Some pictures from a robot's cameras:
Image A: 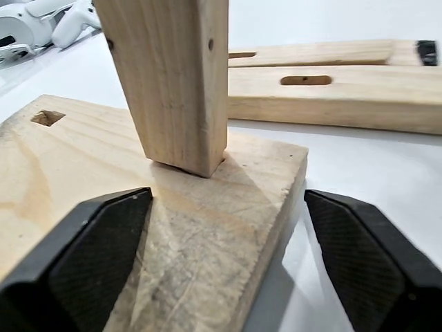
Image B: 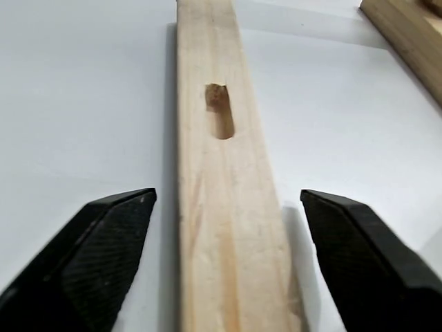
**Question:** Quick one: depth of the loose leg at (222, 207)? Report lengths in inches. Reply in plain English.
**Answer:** The camera is separated from the loose leg at (222, 207) by 3.0 inches.

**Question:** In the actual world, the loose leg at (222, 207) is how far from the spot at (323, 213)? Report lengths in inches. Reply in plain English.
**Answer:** In the real scene, the loose leg at (222, 207) and the spot at (323, 213) are separated by 1.4 inches, point to point.

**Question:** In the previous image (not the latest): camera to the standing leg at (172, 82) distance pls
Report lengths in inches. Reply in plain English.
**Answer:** The standing leg at (172, 82) has a depth from the camera of 2.9 inches.

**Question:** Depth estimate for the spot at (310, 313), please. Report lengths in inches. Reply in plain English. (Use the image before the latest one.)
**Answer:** The range from the camera to the spot at (310, 313) is 3.1 inches.

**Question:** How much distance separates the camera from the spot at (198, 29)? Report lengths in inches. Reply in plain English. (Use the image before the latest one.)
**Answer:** The spot at (198, 29) sits 2.4 inches from the camera.

